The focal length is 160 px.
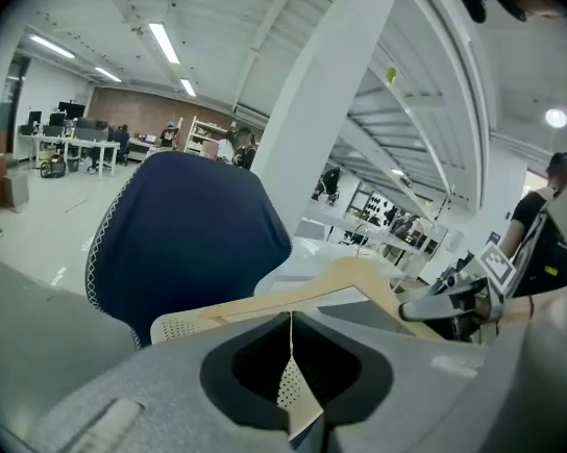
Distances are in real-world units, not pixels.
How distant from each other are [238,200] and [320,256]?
1118 mm

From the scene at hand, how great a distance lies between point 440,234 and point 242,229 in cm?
498.1

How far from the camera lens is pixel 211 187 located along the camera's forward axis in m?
0.292

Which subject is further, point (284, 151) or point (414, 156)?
point (414, 156)

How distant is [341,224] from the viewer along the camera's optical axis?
0.876 metres

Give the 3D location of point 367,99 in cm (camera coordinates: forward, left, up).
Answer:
(84.3, -56.6, 89.8)

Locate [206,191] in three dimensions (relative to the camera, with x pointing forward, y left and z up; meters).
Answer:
(0.285, 0.147, 0.069)

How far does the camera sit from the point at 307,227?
1.833 metres

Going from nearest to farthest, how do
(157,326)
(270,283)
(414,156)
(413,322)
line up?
(413,322) → (157,326) → (270,283) → (414,156)

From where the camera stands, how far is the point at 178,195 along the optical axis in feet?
0.787

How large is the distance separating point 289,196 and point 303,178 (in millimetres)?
85

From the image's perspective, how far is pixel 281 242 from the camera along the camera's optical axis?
442mm

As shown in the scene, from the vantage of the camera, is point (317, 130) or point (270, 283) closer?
point (317, 130)

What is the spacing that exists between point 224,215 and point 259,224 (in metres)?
0.100

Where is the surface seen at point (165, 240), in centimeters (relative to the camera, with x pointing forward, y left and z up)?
(22.5, 19.3, -2.0)

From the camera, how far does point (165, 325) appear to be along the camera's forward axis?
20.5cm

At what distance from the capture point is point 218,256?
33.1 centimetres

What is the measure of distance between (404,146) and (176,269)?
179.7 centimetres

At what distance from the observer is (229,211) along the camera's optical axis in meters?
0.335

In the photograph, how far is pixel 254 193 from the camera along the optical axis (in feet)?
1.258

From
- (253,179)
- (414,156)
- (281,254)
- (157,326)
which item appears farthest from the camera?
(414,156)

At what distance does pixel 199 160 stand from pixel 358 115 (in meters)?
1.438

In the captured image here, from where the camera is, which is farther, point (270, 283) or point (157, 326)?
point (270, 283)
